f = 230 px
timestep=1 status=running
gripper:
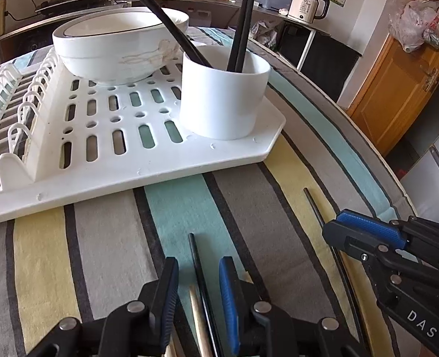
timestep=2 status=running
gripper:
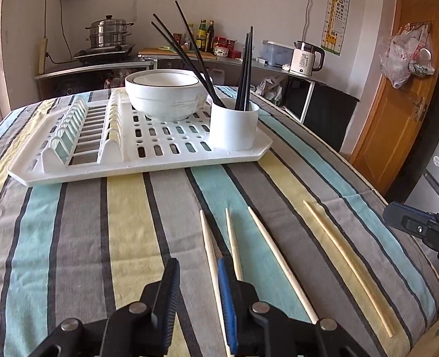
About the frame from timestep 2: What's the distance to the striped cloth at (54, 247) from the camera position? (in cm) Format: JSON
{"value_cm": 15.5}
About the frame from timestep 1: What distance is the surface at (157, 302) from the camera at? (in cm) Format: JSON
{"value_cm": 7.6}
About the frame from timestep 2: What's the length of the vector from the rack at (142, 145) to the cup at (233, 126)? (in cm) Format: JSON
{"value_cm": 12.9}
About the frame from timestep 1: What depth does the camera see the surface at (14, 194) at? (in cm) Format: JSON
{"value_cm": 10.9}
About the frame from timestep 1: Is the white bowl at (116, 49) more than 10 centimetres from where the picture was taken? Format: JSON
{"value": true}
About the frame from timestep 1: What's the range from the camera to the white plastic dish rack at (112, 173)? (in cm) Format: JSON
{"value_cm": 13.8}
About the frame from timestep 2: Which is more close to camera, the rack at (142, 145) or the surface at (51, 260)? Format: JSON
{"value": "surface at (51, 260)"}
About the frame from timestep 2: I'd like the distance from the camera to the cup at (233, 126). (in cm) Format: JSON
{"value_cm": 29.5}
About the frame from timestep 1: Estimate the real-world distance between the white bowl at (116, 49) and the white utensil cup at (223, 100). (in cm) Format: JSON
{"value_cm": 10.9}
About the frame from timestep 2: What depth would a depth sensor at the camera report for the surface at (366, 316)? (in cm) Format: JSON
{"value_cm": 15.1}
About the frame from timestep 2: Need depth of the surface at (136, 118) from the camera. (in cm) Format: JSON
{"value_cm": 38.7}
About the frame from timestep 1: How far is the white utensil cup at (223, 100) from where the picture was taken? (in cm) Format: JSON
{"value_cm": 15.2}
